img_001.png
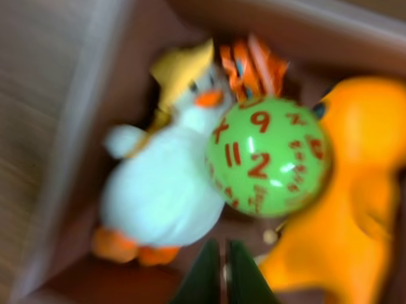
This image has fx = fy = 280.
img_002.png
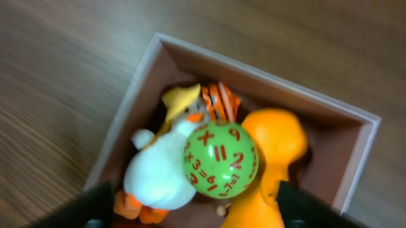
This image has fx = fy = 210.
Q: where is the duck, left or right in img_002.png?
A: right
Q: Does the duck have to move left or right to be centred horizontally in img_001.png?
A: left
